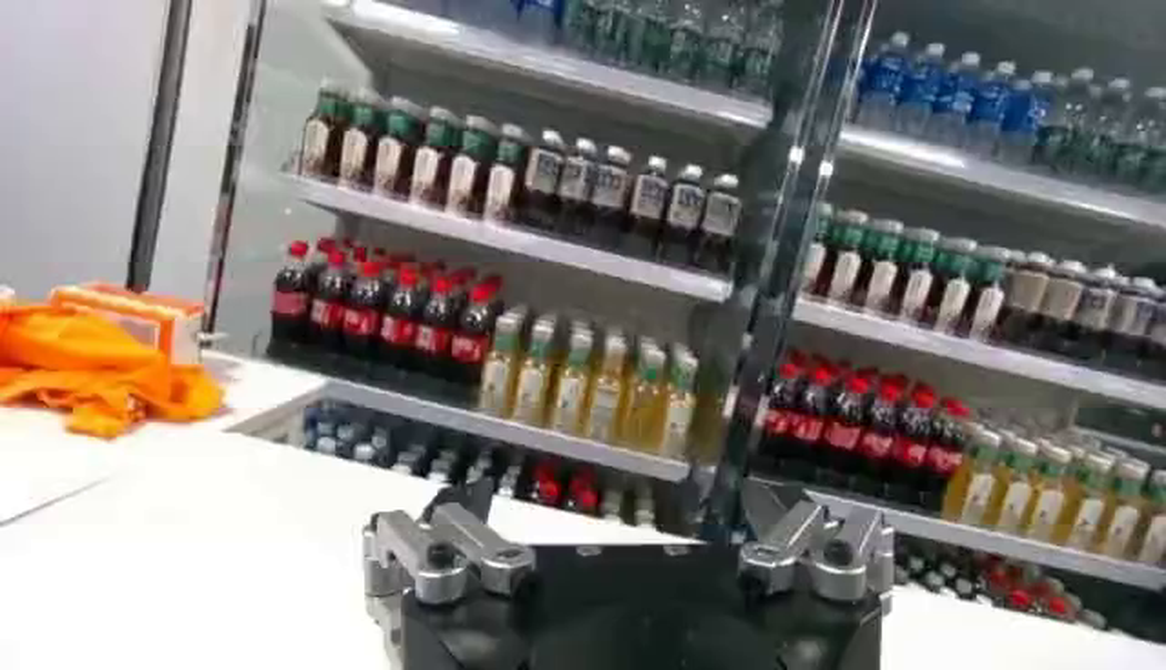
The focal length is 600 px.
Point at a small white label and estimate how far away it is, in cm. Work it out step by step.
Location: (1046, 512)
Edges: (1037, 540), (1054, 490)
Span in pixels = √((1054 − 1037)² + (540 − 490)²) = 53 px
Physical span ≈ 10.9 cm
Distance from the camera = focal length × physical span / span in pixels = 600 × 10.9 / 53 = 123.4 cm
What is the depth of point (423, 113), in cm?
116.9
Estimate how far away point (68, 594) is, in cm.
36.4
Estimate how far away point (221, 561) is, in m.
0.428
